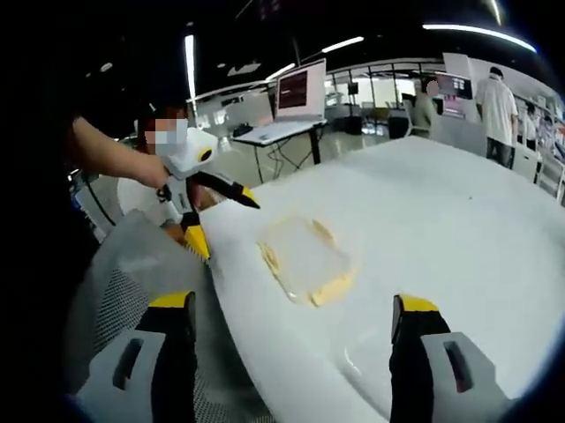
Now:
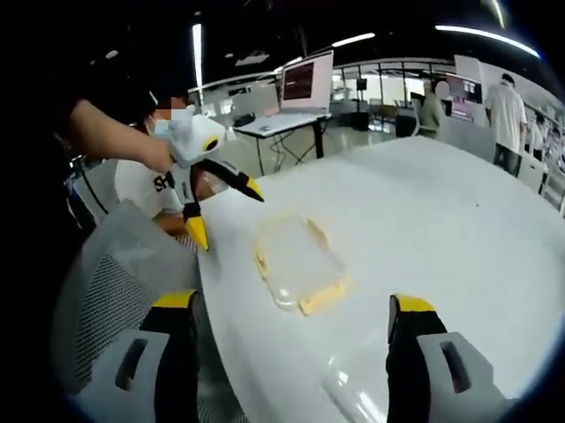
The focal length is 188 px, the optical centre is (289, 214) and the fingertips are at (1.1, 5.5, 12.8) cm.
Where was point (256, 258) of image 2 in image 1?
[267, 258]
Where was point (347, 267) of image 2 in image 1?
[352, 261]
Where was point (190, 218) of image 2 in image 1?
[189, 227]
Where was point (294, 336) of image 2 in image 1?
[308, 325]
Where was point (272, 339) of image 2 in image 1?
[287, 330]
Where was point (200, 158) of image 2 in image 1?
[195, 170]
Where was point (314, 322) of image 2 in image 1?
[325, 311]
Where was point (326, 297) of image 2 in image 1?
[335, 289]
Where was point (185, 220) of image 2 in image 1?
[185, 230]
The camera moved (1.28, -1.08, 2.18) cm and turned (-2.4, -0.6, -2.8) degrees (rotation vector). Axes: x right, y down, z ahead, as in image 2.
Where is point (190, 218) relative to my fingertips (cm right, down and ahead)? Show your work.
Match in image 1: (189, 227)
Lens distortion: too large to triangulate
Depth by eye ≈ 23.0 cm
Right of the camera ≈ -13.5 cm
Down from the camera ≈ 0.6 cm
Offset = (right, down, depth) − fingertips = (-13.5, 0.6, 23.0) − (1.1, 5.5, 12.8) = (-14.6, -4.9, 10.2) cm
If I closed now, would that point be between the fingertips? no
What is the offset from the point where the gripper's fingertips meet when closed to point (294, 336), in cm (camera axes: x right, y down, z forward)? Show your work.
Match in image 1: (308, 325)
Lens distortion: too large to triangulate
Depth by eye ≈ 18.4 cm
Right of the camera ≈ 0.5 cm
Down from the camera ≈ 14.1 cm
Offset = (right, down, depth) − fingertips = (0.5, 14.1, 18.4) − (1.1, 5.5, 12.8) = (-0.6, 8.6, 5.6) cm
If I closed now, would that point be between the fingertips? no
